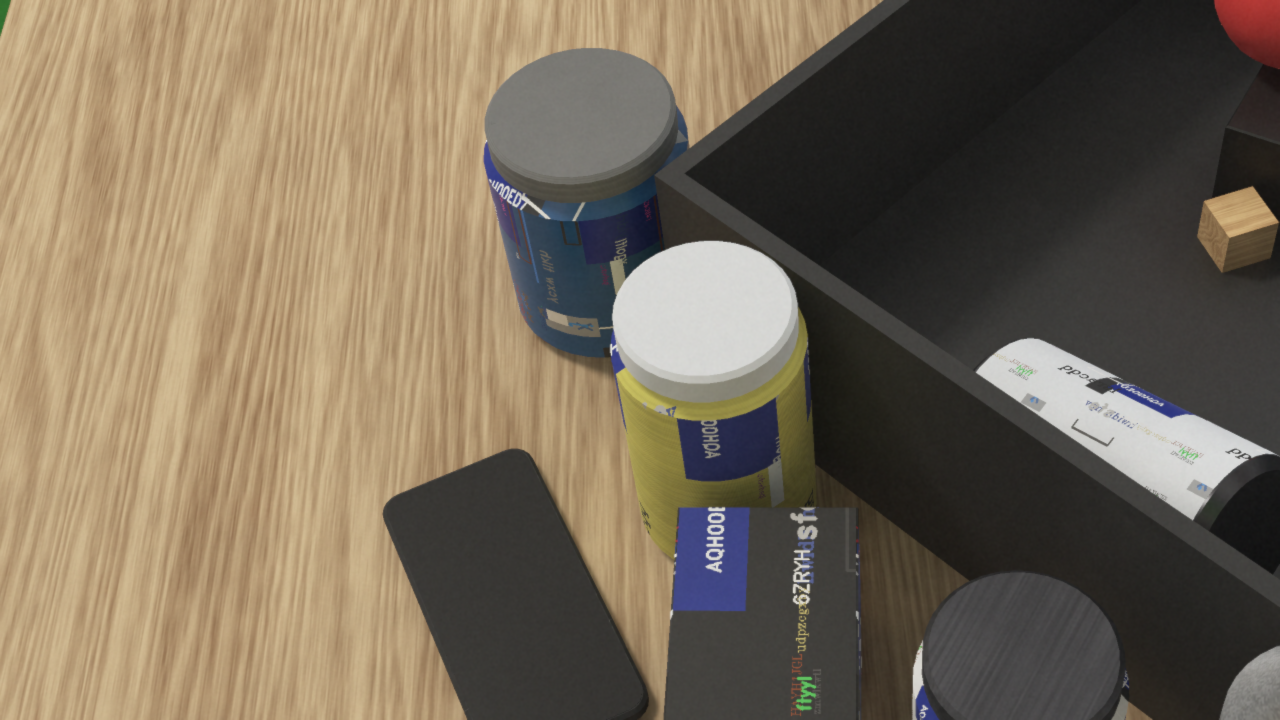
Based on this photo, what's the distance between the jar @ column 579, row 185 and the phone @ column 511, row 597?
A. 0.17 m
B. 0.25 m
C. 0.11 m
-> A
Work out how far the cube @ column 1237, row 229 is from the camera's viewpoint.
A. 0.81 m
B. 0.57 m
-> A
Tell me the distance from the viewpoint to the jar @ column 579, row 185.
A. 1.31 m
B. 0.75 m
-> B
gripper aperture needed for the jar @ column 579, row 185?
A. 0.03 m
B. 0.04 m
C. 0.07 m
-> C
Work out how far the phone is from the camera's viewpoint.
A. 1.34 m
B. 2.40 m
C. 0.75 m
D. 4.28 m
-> C
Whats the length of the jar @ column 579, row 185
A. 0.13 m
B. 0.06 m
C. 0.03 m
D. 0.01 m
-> A
